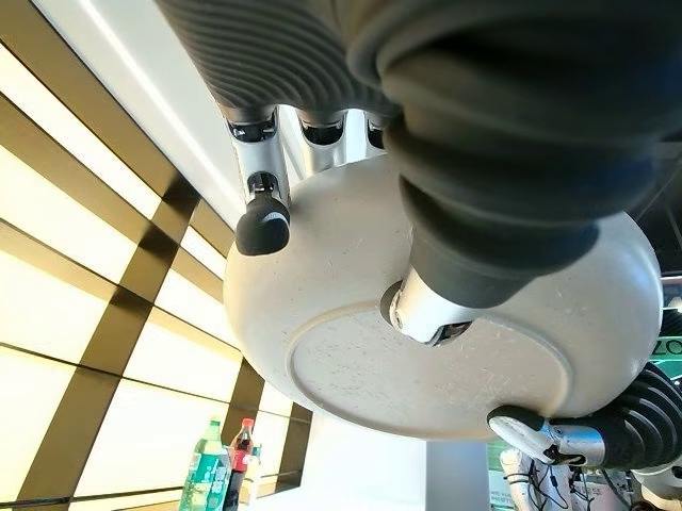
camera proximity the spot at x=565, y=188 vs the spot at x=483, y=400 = the spot at x=565, y=188
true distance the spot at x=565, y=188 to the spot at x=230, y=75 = 2.8in
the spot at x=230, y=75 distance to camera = 2.9in
